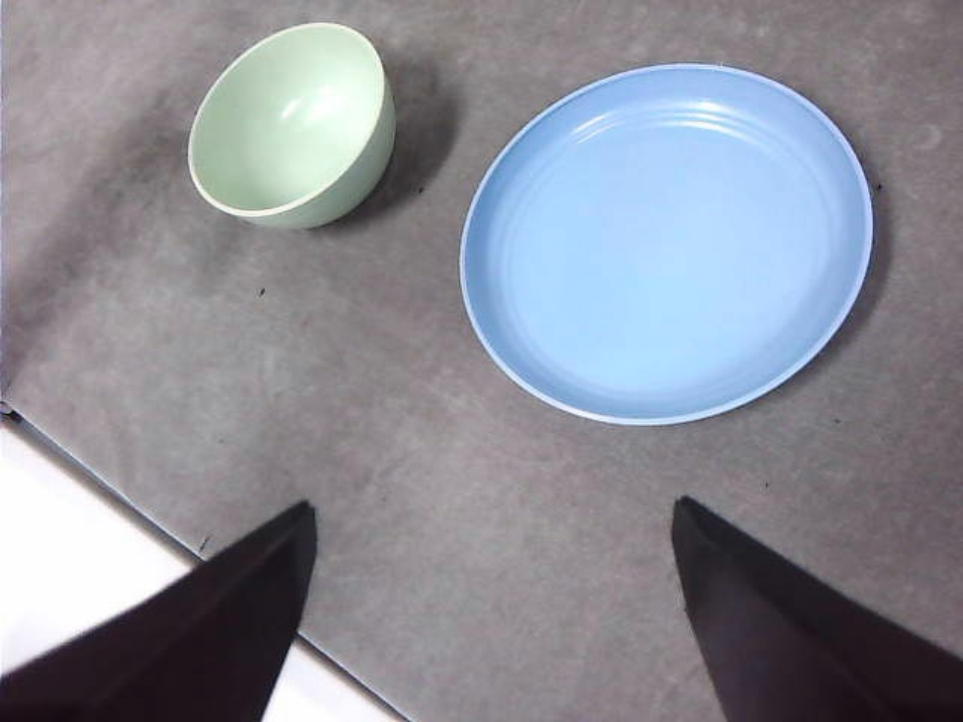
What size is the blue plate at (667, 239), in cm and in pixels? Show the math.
Physical size ~ 19.6 cm
Edge pixels: (462, 244), (870, 244)
Apparent size = 870 - 462 = 408 px
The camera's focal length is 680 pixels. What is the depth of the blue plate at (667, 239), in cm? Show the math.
Distance from the camera = focal length * physical size / apparent size = 680 * 19.6 / 408 = 32.7 cm
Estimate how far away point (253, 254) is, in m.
0.454
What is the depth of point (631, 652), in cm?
30.2
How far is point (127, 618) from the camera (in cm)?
8.3
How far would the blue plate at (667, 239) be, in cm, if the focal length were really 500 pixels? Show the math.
Distance from the camera = focal length * physical size / apparent size = 500 * 19.6 / 408 = 24.0 cm
